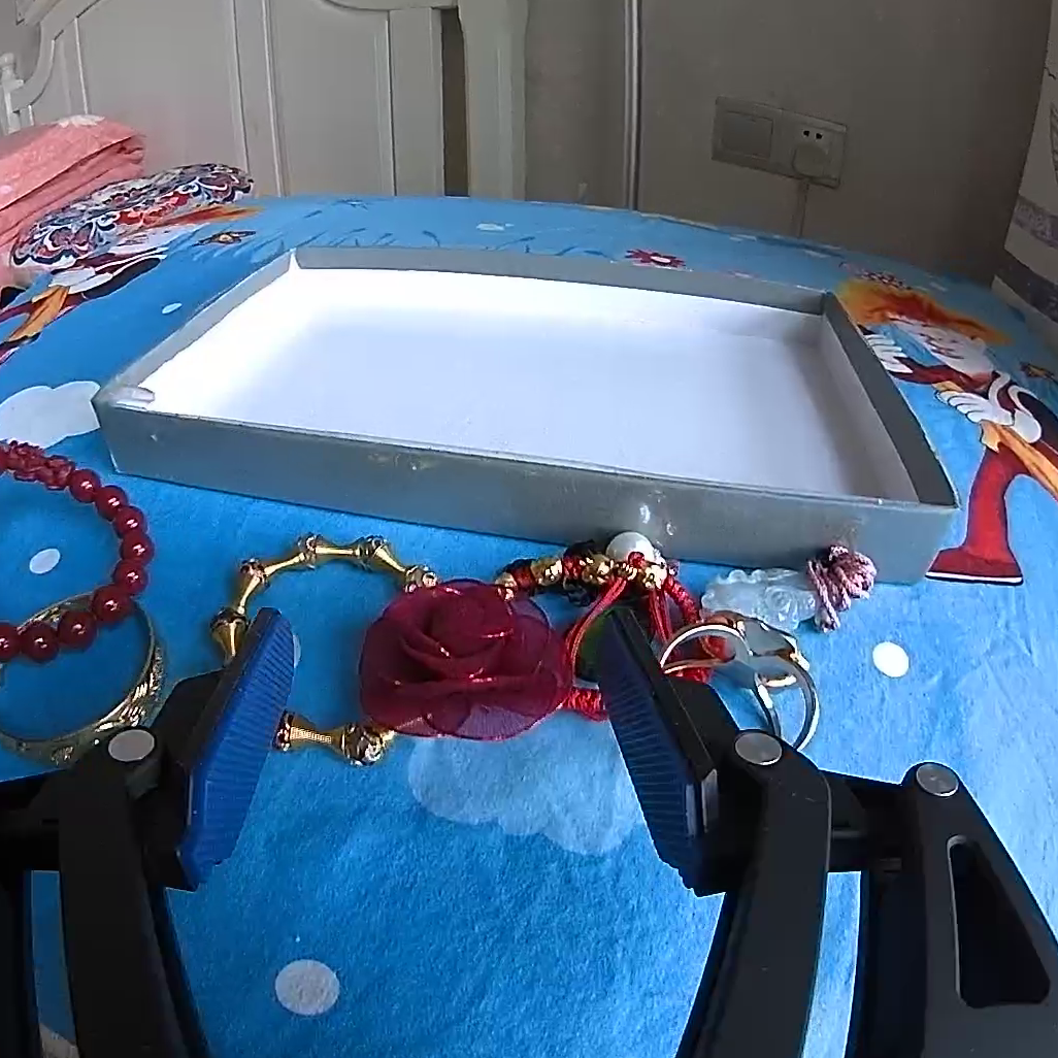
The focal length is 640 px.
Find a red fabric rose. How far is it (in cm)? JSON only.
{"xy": [458, 658], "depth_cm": 12.6}
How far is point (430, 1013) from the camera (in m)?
0.086
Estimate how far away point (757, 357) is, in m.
0.271
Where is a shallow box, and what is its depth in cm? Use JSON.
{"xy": [532, 397], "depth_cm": 25.1}
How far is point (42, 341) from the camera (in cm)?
34.4
